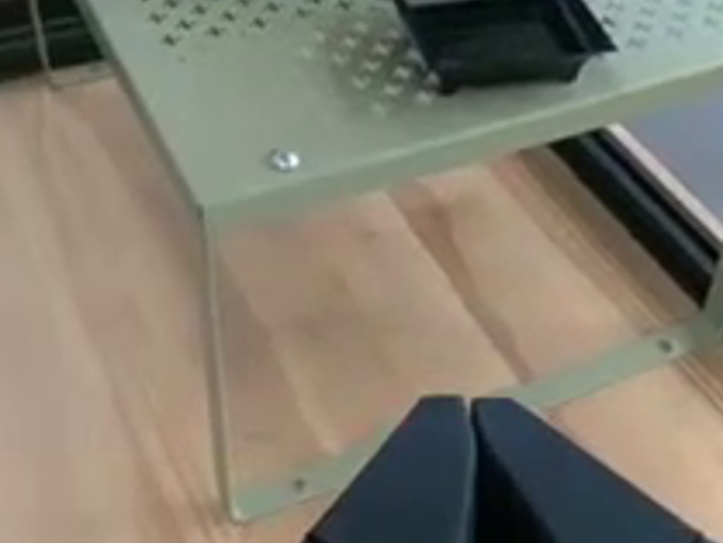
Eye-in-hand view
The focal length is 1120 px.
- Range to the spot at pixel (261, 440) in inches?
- about 17.3 inches
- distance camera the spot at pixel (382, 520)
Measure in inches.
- about 3.1 inches
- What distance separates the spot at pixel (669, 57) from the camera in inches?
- about 14.6 inches
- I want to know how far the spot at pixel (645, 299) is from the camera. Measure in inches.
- about 19.7 inches
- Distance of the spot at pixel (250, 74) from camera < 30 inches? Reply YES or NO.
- YES
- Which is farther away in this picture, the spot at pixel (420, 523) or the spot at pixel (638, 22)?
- the spot at pixel (638, 22)
